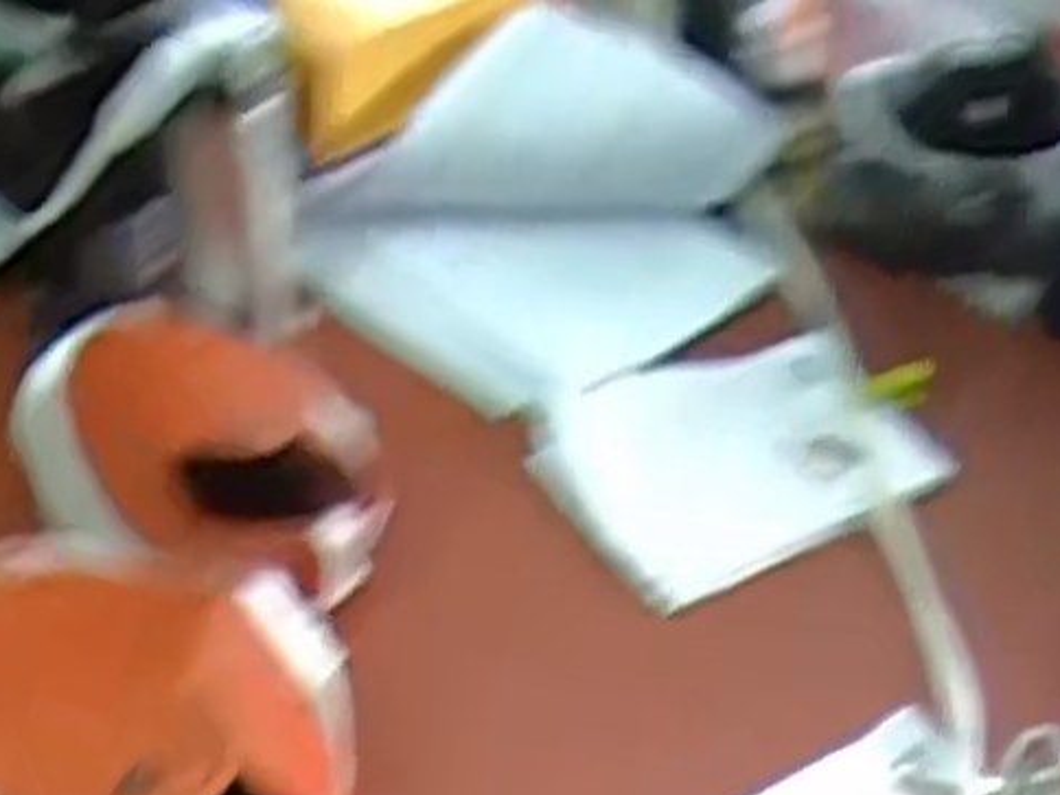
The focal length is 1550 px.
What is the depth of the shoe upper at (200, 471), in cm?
88.5
